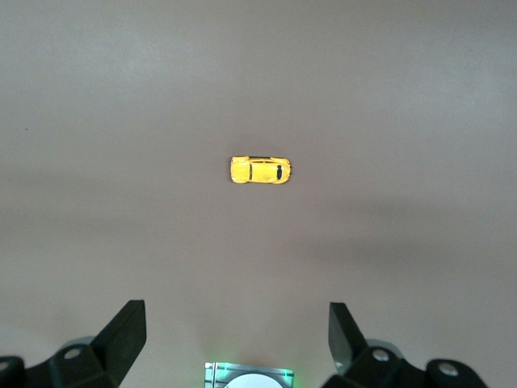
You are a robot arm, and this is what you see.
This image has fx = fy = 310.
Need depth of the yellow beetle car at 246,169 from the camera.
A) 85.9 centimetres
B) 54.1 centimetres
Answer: B) 54.1 centimetres
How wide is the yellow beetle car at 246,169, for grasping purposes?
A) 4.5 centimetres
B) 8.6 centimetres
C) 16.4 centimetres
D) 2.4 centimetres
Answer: A) 4.5 centimetres
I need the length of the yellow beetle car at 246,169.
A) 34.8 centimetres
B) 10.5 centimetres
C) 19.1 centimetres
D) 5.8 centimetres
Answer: B) 10.5 centimetres
